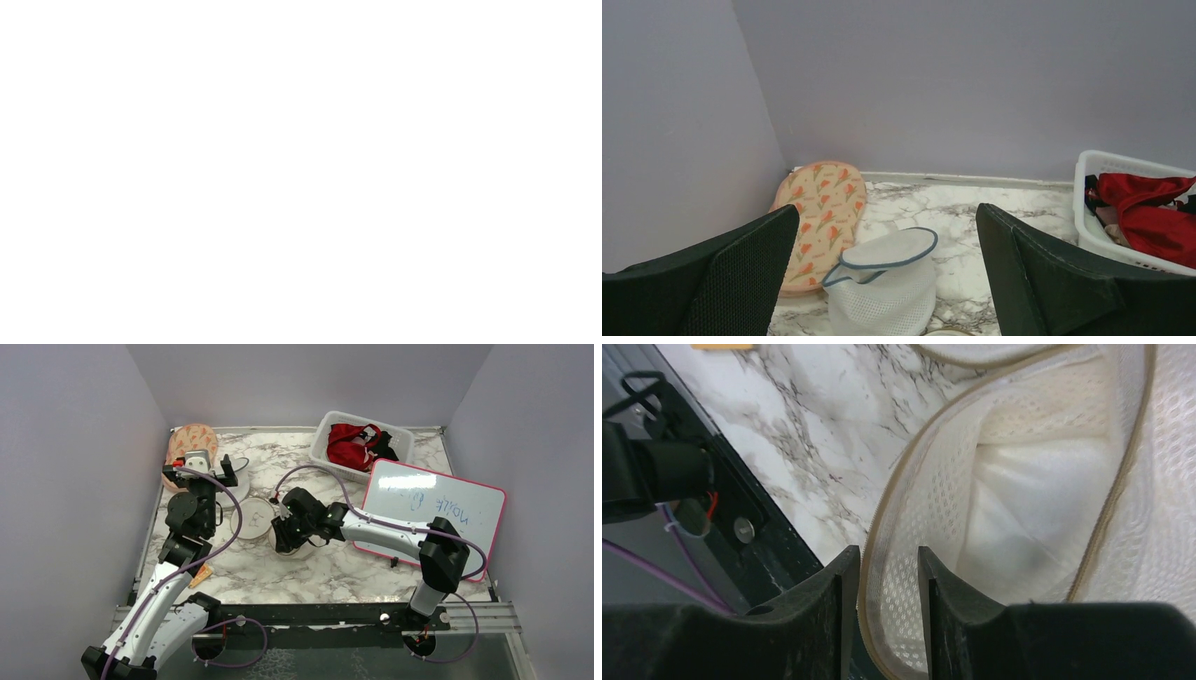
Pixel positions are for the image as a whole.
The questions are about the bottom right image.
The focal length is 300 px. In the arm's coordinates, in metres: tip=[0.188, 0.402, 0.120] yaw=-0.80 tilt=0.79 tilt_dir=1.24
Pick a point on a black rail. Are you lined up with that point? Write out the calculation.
Black rail: at (749, 547)
Where the gripper would land, going straight down: (894, 546)
Error right in the image ≈ -0.224 m
Error up in the image ≈ -0.056 m
Image right, in the arm's axes = (cos(yaw), sin(yaw)) = (cos(-0.80), sin(-0.80)) = (0.697, -0.717)
Image up, in the arm's axes = (-sin(yaw), cos(yaw)) = (0.717, 0.697)
Move = error right · image right + error up · image up = -0.224 · (0.697, -0.717) + (-0.056) · (0.717, 0.697) = (-0.196, 0.122) m
New position = tip + move = (0.188, 0.402) + (-0.196, 0.122) = (-0.008, 0.524) m
Length of the move = √((-0.196)² + 0.122²) = 0.231 m
Lined up (within 0.02 m)? 0.231 ≥ 0.02, so no
